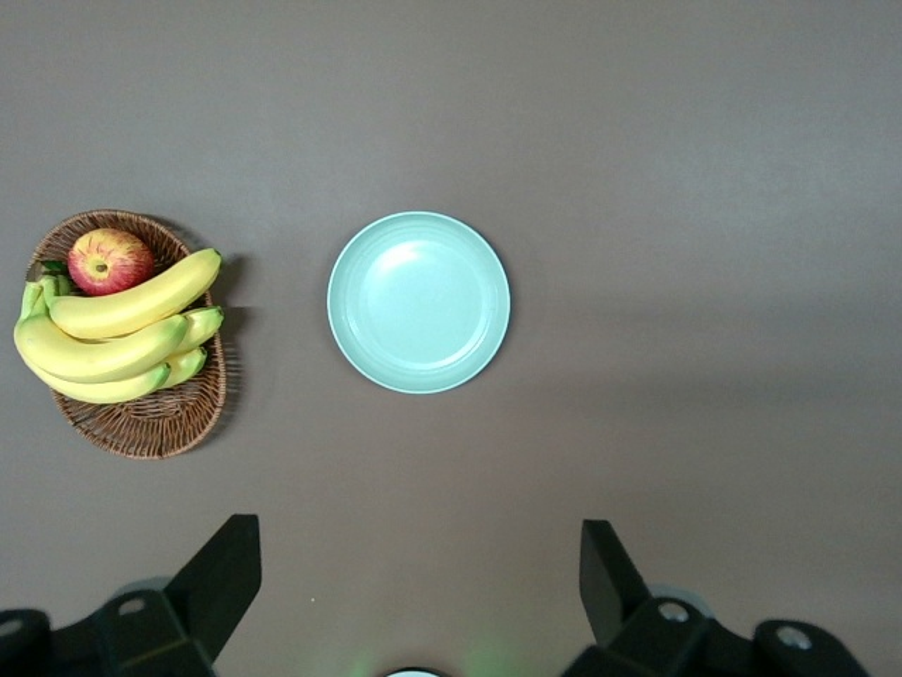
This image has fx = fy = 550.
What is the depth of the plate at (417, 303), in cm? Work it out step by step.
Real size: about 19.9 cm
Edge pixels: (327, 302), (509, 302)
Size in pixels = 509 - 327 = 182 px
Distance from the camera = focal length * real size / size in pixels = 550 * 19.9 / 182 = 60.1 cm
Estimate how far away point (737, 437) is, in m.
0.640
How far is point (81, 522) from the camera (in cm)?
67.4
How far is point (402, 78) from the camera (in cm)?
57.5
